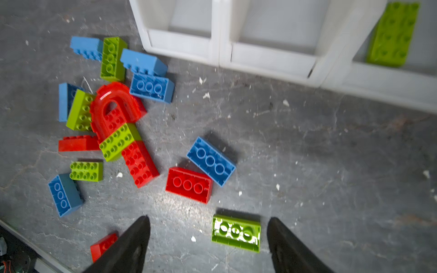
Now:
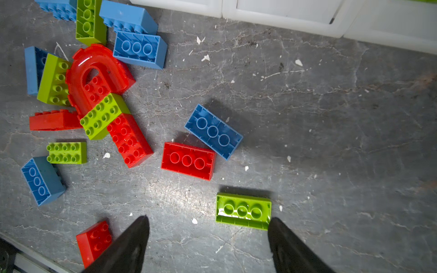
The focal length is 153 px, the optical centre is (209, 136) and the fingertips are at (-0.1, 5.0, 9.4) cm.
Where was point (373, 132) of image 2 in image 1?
[353, 167]
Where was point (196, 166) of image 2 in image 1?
[195, 190]
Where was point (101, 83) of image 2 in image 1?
[118, 114]
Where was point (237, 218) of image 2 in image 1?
[231, 239]
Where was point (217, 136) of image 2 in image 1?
[213, 165]
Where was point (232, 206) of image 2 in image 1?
[226, 227]
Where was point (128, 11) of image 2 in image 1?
[143, 59]
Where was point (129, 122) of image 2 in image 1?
[140, 148]
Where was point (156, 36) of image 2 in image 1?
[165, 78]
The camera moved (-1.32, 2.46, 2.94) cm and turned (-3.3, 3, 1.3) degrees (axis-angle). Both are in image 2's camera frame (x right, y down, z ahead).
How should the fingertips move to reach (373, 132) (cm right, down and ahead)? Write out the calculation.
Match in image 1: (353, 167)
Lens distortion: small
Without the rotation = (353, 167) rotated by (3.3, -3, -1.3) degrees = (338, 154)
Shift in x = 338 - 373 = -35 px
Pixels from centre = 338 - 209 = 129 px
Depth = (focal length * move right - pixels from centre * move ahead) / shift = (153 * (-1.32) - 129 * 2.94) / (-35) = (-201.96 - 379.26) / (-35) = -581.22 / (-35) = 16.6 cm
Right of the camera = (x - centre x) * depth / focal length = (373 - 209) * 16.6 / 153 = 17.8 cm
Down from the camera = (y - centre y) * depth / focal length = (132 - 136) * 16.6 / 153 = -0.4 cm
From the fingertips = (right, down, depth) - fingertips = (17.8, -0.4, 16.6) - (-0.1, 5.0, 9.4) = (17.9, -5.4, 7.2) cm
Between the fingers? no
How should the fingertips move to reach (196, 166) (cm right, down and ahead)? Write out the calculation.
Match in image 1: (195, 190)
Lens distortion: small, but non-square pixels can throw off triangulation
Depth ≈ 18.2 cm
Right of the camera ≈ -1.6 cm
Down from the camera ≈ 3.4 cm
From the fingertips = (right, down, depth) - fingertips = (-1.6, 3.4, 18.2) - (-0.1, 5.0, 9.4) = (-1.5, -1.6, 8.8) cm
Between the fingers? no
